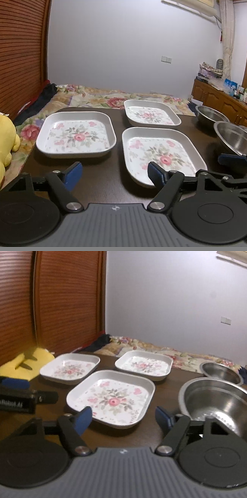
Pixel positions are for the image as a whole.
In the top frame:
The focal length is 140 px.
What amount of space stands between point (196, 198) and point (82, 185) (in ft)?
0.512

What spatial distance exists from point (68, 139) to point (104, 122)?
0.296 ft

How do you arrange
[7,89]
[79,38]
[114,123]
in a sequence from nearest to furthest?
[114,123], [7,89], [79,38]

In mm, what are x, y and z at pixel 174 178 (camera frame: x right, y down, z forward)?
(35, 37, 87)

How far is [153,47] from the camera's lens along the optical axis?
5.975ft

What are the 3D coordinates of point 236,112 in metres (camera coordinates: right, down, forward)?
(1.236, -0.143, 1.182)

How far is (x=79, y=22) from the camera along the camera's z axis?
1553mm

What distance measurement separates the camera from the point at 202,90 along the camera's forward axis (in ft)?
6.109

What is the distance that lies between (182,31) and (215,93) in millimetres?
1047

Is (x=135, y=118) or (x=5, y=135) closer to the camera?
(x=135, y=118)

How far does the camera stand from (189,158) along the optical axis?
0.788 feet

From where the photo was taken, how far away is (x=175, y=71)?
6.579 feet

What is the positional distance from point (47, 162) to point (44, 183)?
0.139 meters

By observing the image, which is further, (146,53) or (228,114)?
(146,53)

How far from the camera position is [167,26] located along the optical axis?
166.0cm

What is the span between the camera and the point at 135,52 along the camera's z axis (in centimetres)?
185.0

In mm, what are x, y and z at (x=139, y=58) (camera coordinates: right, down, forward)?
(235, -947, 1896)

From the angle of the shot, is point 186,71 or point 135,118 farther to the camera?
point 186,71

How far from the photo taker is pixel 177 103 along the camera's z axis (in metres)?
1.311

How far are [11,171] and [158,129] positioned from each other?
545mm

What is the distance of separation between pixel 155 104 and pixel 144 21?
183.9cm

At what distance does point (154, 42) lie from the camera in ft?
5.866

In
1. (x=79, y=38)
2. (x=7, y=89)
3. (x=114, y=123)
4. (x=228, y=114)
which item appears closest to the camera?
(x=114, y=123)
